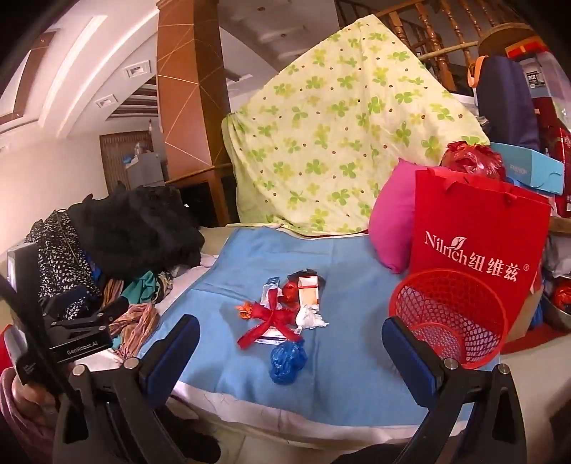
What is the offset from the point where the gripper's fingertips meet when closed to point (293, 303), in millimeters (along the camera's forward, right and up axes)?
(451, 9, -100)

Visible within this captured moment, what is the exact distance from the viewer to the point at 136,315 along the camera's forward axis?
1.888ft

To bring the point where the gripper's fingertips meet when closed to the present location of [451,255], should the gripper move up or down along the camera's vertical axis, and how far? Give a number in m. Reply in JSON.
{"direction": "up", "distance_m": 0.030}

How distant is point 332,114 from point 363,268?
0.91 m

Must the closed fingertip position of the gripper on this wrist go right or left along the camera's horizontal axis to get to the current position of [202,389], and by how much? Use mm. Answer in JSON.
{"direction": "left", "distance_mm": 206}

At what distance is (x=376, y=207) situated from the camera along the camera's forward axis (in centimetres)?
78.9

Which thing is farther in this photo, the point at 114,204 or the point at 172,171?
the point at 172,171

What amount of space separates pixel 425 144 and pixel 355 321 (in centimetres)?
68.8

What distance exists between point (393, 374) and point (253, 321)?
37.6 centimetres

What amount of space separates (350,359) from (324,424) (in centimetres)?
14.6

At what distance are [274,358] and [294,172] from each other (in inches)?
43.18

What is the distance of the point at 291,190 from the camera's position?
1.23 metres

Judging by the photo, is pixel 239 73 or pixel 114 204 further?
pixel 239 73

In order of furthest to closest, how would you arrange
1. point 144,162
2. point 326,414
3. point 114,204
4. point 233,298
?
point 144,162 > point 114,204 > point 233,298 > point 326,414

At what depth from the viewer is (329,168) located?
46.39 inches

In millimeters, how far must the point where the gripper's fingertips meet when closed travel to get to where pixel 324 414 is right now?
334

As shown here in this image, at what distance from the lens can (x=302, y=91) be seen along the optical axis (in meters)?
1.06

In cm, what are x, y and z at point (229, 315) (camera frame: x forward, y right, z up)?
(60.0, -17.3, -18.3)

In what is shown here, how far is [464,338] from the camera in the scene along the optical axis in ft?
1.13

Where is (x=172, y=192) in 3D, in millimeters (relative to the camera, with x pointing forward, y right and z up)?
(1228, -749, 380)

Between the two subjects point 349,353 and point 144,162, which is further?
point 144,162

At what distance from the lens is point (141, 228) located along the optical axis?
2.813ft

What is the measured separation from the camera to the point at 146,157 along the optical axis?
3685 millimetres

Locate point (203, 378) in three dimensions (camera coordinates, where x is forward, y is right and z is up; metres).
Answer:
(0.428, -0.203, -0.299)

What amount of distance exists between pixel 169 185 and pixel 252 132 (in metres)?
0.65

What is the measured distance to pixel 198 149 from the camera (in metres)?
1.17

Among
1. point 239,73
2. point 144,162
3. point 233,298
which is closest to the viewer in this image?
point 233,298
